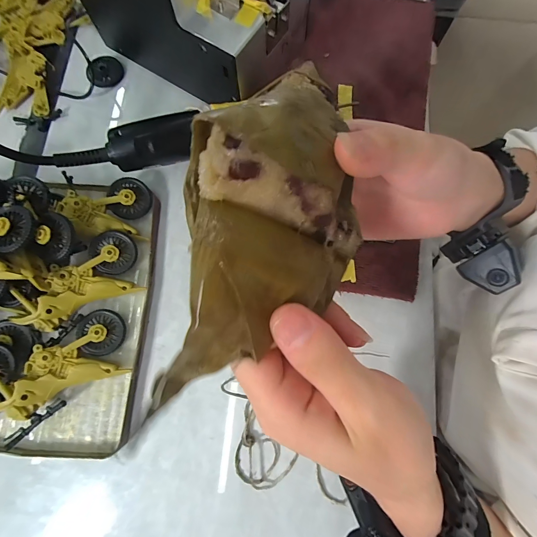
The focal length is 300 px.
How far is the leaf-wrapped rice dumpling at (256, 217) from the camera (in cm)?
13.1
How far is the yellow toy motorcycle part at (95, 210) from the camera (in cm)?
28.1
